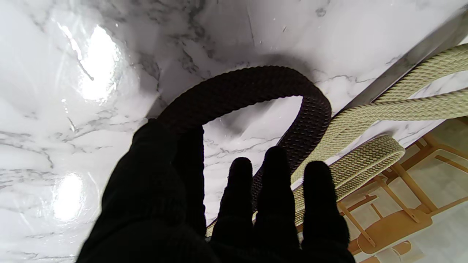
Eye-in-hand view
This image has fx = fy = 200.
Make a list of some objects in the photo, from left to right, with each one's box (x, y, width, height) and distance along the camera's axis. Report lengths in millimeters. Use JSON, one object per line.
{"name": "beige braided belt", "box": [291, 44, 177, 181], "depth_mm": 300}
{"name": "wooden chair", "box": [337, 176, 95, 79], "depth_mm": 487}

